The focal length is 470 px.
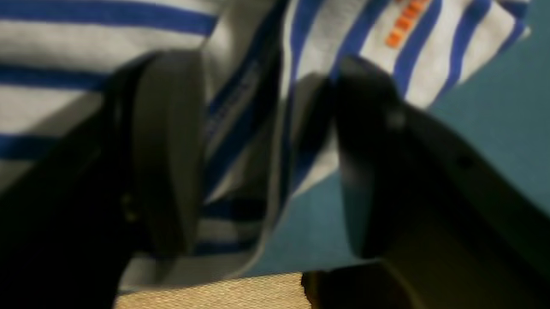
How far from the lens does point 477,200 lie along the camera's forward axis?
0.07 metres

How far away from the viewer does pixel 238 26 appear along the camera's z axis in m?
0.10

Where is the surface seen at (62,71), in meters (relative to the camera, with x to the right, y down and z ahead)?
(-0.047, -0.018, 0.102)

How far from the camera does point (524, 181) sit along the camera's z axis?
6.44 inches

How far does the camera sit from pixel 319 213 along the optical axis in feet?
0.46

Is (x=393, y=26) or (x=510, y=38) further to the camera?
(x=510, y=38)

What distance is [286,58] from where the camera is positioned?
0.10 meters

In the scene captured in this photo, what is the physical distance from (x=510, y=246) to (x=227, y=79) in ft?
0.21

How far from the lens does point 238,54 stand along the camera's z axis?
0.10m

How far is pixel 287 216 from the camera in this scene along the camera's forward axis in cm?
13.8

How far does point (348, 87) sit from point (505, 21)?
63 millimetres

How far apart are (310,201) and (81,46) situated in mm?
75

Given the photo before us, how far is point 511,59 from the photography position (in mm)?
147

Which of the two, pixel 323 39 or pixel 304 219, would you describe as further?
pixel 304 219

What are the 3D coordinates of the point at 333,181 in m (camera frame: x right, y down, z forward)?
(0.017, 0.007, 0.137)

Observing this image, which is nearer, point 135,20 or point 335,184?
point 135,20

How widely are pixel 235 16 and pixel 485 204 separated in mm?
62

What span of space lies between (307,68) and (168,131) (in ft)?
0.12

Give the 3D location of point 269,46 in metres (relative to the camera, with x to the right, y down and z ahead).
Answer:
(-0.001, -0.024, 0.101)

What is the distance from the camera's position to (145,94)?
0.08 m

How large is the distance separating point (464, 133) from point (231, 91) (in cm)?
8.3
